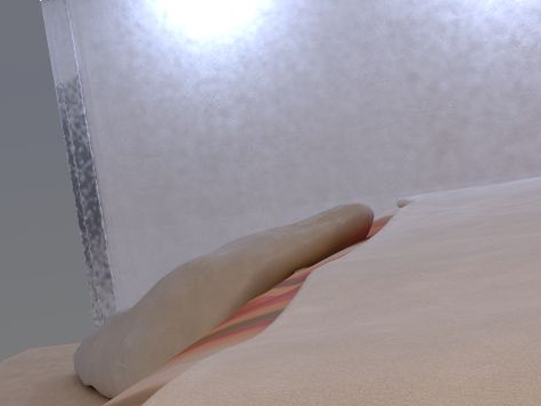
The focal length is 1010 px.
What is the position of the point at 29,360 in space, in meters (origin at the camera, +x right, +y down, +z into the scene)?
(-0.48, 0.31, 1.98)

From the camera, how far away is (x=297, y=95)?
3.37 metres

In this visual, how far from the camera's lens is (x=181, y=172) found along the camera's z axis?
347cm

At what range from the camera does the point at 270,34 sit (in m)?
3.38

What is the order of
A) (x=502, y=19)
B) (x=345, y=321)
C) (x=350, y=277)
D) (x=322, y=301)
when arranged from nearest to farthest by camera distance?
1. (x=345, y=321)
2. (x=322, y=301)
3. (x=350, y=277)
4. (x=502, y=19)

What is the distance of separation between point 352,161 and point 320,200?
166 millimetres

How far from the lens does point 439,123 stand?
327 cm

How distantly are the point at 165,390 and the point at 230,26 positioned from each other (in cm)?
303

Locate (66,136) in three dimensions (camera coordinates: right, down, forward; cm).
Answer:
(-71, -23, 354)

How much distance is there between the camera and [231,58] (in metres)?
3.41

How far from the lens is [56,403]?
1.50m

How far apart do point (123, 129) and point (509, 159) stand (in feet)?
4.26

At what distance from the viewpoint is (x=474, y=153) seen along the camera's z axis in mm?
3256

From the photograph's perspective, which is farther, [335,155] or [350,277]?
[335,155]

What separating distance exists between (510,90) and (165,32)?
1152 millimetres

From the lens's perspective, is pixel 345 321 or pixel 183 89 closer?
pixel 345 321

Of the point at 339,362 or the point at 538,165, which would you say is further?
the point at 538,165

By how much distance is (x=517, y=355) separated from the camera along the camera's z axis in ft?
1.35

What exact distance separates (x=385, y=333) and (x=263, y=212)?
115 inches

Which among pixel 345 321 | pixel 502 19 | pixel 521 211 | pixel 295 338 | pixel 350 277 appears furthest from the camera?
pixel 502 19

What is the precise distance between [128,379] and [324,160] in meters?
2.07

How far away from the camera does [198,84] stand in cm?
344

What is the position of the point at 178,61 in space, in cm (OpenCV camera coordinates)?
(-31, -48, 345)
